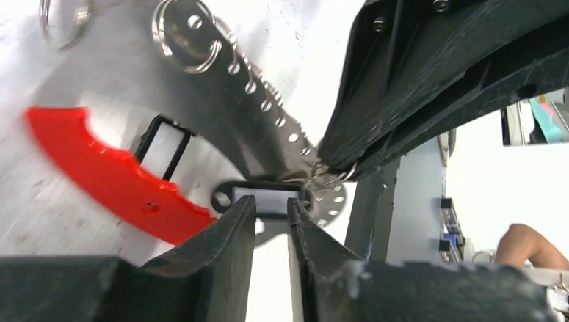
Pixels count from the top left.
Prompt: More than 30 cm between the camera and point (399, 96)? (Y/N)
Response: N

Prompt: Is point (399, 61) set back farther from the camera than point (428, 286)? (Y/N)
Response: Y

Prompt: whether point (465, 5) is farther from the viewer than point (327, 45)
(Y/N)
Response: N

Prompt: 6 cm: is point (179, 42) farther than that from the camera? (Y/N)
Response: Y

Prompt: Distance of point (530, 70) from the lens, in cm?
Response: 11.8 cm

Prompt: From point (465, 5), how far is point (399, 61), in cm?
Response: 3.1 cm

